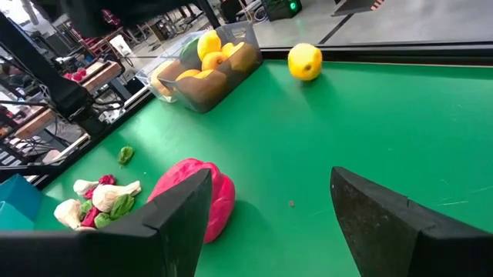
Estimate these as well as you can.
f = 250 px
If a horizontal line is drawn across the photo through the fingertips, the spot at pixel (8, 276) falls below it.
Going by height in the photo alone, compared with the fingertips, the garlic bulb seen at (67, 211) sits lower.
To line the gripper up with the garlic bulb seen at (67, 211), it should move 11.8 inches to the left and 7.8 inches down.
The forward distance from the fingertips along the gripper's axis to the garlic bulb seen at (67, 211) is 9.4 inches.
